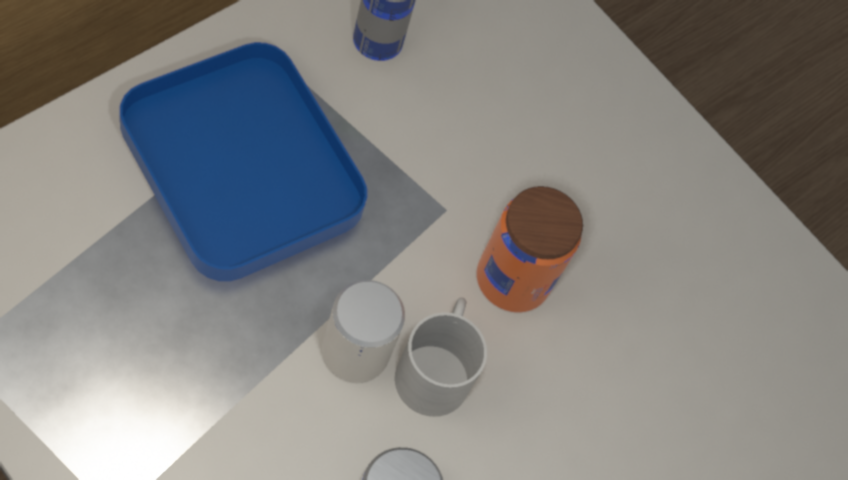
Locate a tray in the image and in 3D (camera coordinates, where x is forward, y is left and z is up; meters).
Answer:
(242, 160), at (1.550, 0.206, 0.090)

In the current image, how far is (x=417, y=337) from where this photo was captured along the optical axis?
1.443 metres

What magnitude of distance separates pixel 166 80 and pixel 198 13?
65.7 centimetres

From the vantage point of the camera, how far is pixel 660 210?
5.322 feet

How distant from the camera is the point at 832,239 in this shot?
2755mm

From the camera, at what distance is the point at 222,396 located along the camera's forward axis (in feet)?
4.679

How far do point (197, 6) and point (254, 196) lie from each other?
72.9 cm

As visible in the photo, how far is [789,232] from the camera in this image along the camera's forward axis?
1.640m

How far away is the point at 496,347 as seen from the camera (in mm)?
1506

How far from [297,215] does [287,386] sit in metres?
0.202

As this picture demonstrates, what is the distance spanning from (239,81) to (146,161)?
0.544 ft

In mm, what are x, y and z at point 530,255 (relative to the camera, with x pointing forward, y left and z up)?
(1407, -110, -16)

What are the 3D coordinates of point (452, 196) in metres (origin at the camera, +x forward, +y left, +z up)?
(1.581, -0.033, 0.050)

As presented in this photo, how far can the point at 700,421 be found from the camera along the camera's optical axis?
59.41 inches

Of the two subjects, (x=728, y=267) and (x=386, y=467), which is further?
(x=728, y=267)

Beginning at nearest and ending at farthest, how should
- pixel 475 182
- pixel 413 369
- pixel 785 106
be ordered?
pixel 413 369, pixel 475 182, pixel 785 106

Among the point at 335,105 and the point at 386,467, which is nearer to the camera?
the point at 386,467

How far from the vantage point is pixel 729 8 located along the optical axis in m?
2.975

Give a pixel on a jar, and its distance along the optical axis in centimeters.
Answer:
(529, 249), 139.8 centimeters
